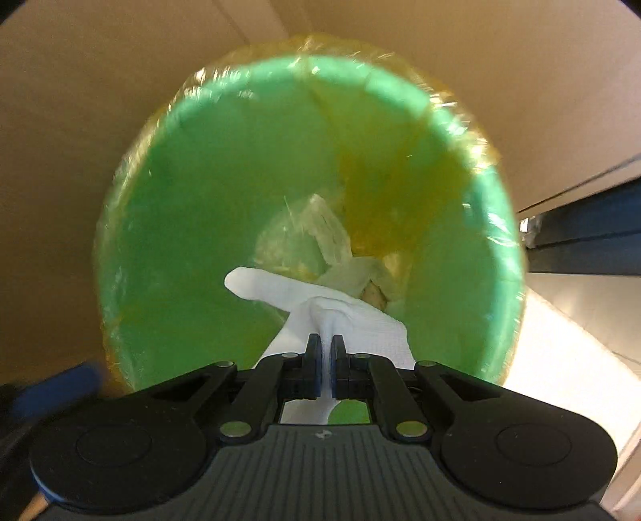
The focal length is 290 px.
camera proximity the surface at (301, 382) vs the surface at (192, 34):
the surface at (301, 382)
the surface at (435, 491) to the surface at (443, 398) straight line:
0.035 meters
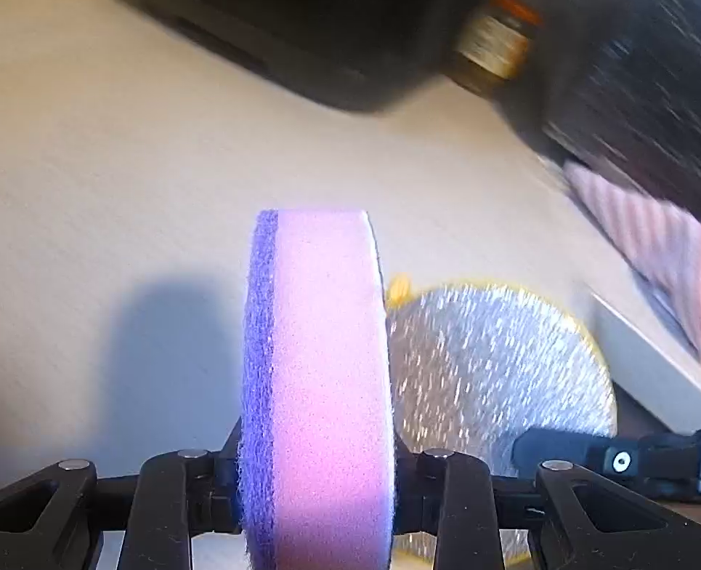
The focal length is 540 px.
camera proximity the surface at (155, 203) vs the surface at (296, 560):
the surface at (296, 560)
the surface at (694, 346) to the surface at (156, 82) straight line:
0.489 meters
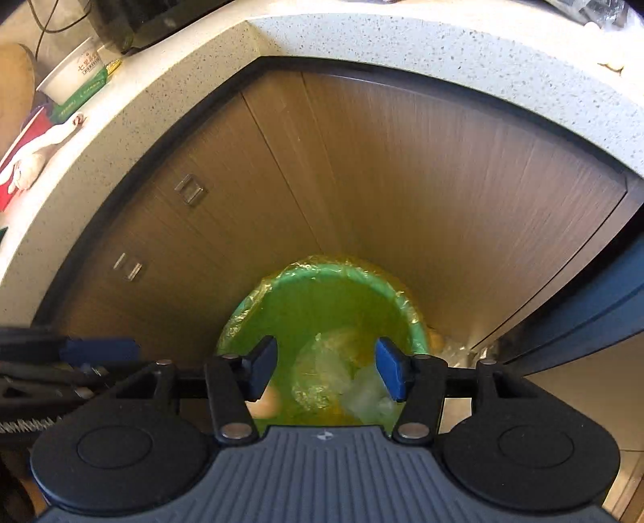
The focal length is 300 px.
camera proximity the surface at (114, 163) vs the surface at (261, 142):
the surface at (114, 163)
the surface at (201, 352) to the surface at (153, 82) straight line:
0.408 meters
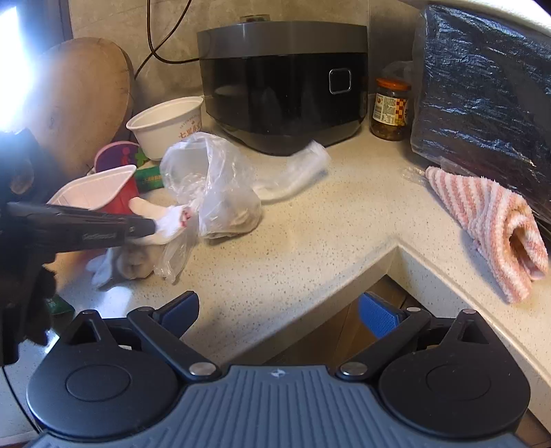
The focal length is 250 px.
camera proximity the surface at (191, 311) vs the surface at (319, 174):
the surface at (191, 311)
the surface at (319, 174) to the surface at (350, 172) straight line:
0.047 meters
